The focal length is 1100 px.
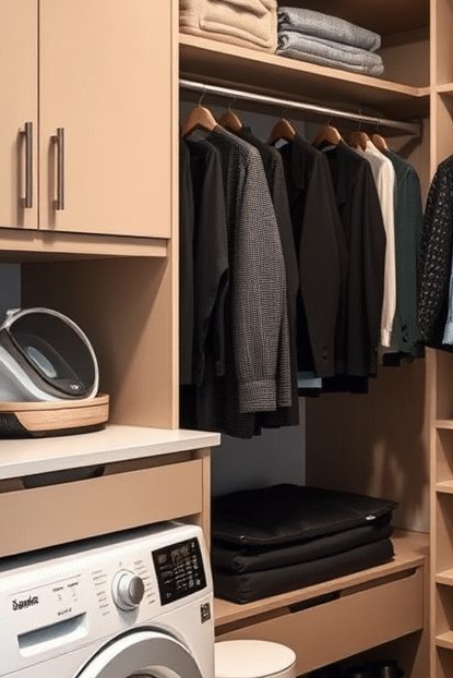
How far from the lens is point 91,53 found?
7.89ft

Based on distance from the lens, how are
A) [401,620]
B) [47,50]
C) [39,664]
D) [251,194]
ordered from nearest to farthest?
1. [39,664]
2. [47,50]
3. [251,194]
4. [401,620]

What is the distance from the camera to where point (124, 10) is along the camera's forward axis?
8.17 ft

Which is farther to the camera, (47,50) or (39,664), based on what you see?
(47,50)

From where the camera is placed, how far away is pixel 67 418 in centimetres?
239

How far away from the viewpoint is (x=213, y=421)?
110 inches

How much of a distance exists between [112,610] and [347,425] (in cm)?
191

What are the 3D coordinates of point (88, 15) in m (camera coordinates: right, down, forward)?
(-0.29, -0.69, 2.40)

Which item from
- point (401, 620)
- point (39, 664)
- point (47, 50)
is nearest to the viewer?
point (39, 664)

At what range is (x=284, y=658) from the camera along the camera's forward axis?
8.86 feet

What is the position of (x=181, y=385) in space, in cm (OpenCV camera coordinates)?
(-11, 12, 283)

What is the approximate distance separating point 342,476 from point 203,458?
1.50 m

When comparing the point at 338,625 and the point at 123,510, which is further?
the point at 338,625

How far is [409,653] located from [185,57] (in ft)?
6.53

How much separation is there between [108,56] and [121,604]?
1174 millimetres

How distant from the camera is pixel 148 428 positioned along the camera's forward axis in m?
2.58

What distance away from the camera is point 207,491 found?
96.4 inches

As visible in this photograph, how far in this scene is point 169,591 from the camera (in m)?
2.22

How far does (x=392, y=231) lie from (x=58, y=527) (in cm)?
163

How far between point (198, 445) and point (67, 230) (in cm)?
54

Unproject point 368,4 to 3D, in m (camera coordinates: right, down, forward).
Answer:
(0.46, -1.08, 3.57)

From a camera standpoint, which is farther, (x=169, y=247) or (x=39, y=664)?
(x=169, y=247)

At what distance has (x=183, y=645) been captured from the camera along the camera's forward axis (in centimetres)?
223
